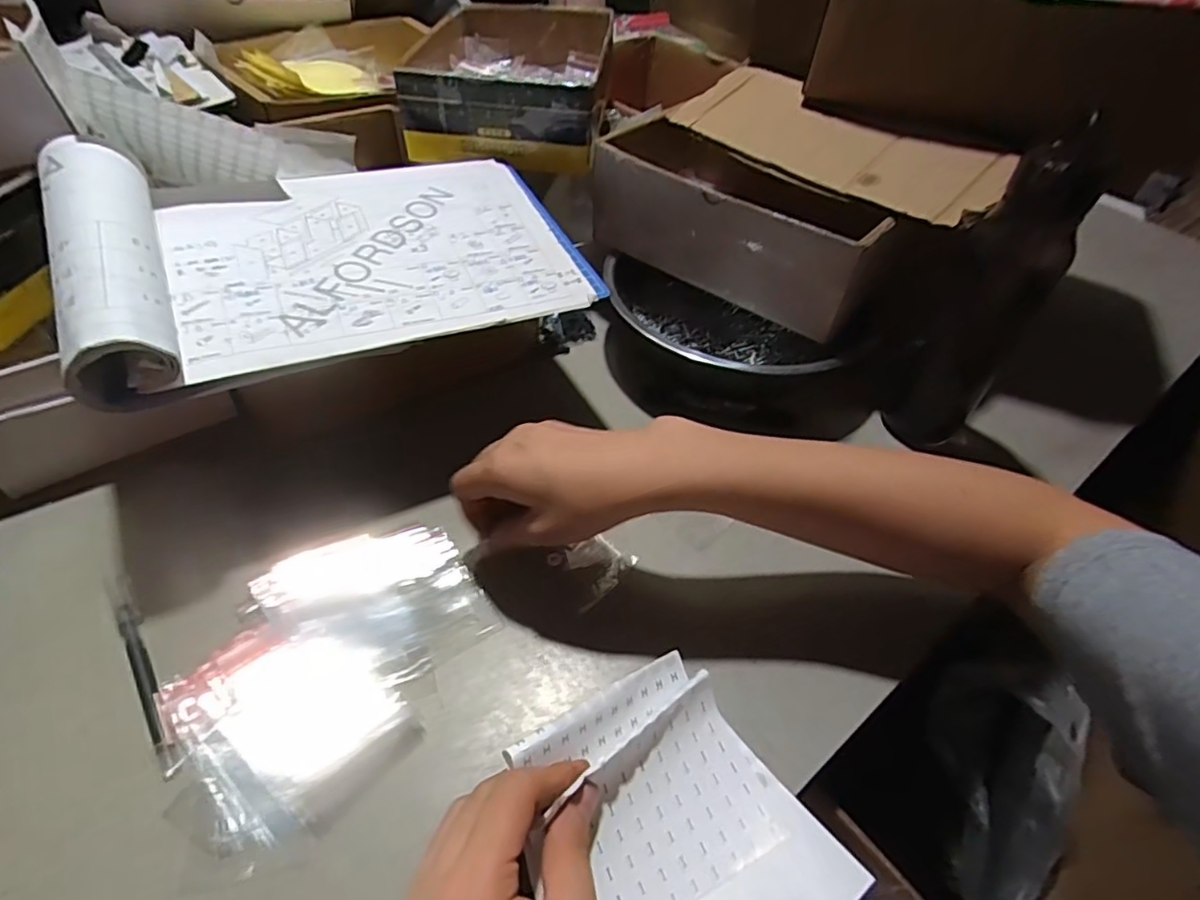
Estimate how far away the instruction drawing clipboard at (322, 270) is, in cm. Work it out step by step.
Edge pixels: (57, 343), (604, 285)
True span: about 38.4 cm
Span in pixels = sqrt((604 - 57)^2 + (343 - 285)^2) = 550 px
Focal length: about 610 px
Distance from the camera = focal length * true span / span in pixels = 610 * 38.4 / 550 = 42.6 cm
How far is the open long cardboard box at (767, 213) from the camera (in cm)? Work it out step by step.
Edge pixels: (595, 239), (1015, 161)
True span: about 37.5 cm
Span in pixels = sqrt((1015 - 595)^2 + (239 - 161)^2) = 427 px
Distance from the camera = focal length * true span / span in pixels = 610 * 37.5 / 427 = 53.6 cm
